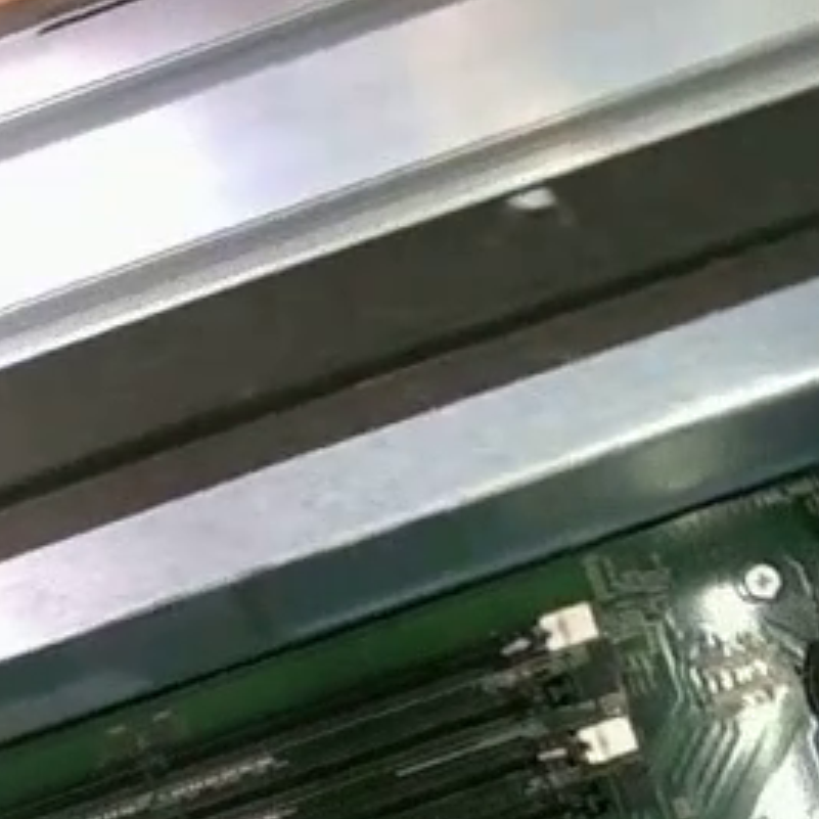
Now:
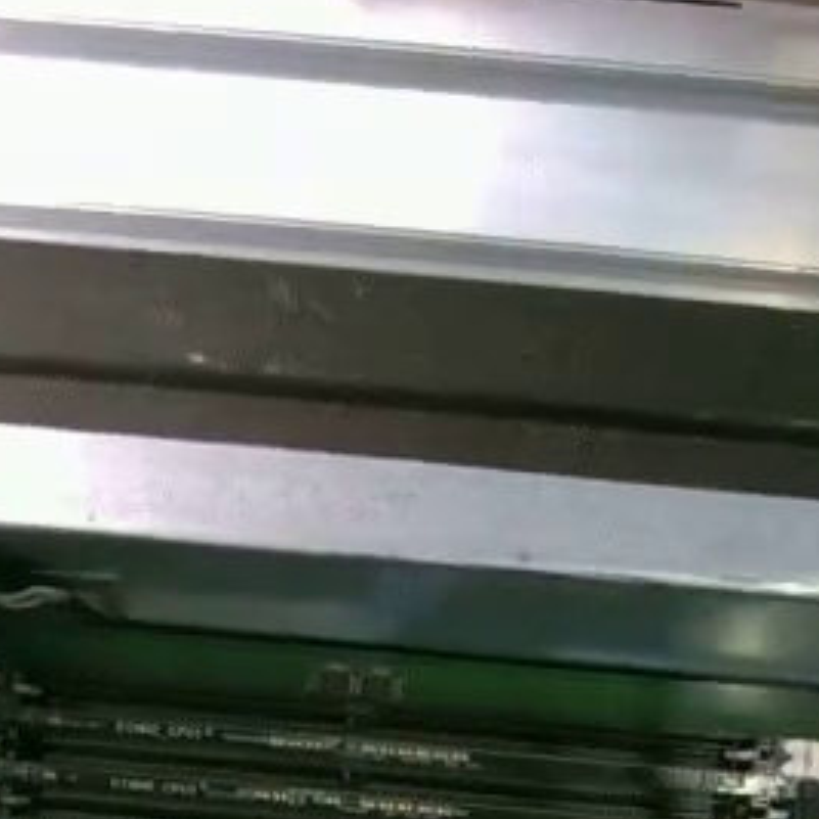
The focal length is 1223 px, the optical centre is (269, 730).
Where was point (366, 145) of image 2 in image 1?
out of view
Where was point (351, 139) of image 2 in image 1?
out of view
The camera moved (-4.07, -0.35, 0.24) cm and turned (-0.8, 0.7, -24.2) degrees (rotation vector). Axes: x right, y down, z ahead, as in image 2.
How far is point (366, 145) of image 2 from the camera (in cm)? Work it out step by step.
Same point in image 1: out of view, so can't triangulate
Estimated depth ≈ 25.5 cm
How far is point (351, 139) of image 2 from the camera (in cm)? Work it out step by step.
Same point in image 1: out of view, so can't triangulate
Estimated depth ≈ 25.5 cm
